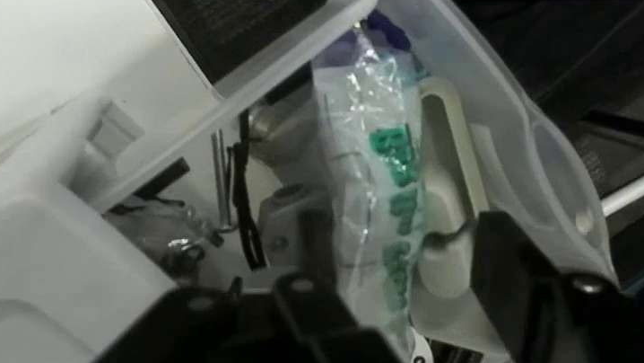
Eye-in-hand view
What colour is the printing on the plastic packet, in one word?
Green
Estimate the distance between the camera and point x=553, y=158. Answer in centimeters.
18.8 centimetres
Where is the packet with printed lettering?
It is in the translucent plastic bin, among other small items.
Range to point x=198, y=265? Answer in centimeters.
20.6 centimetres
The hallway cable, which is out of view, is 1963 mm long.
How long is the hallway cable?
1963 mm
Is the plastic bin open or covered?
The bin is open, with its contents showing.
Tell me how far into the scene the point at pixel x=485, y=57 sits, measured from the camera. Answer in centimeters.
17.1 centimetres
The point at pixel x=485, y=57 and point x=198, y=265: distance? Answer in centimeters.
10.5 centimetres
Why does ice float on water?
Ice floats because it is less dense than liquid water.
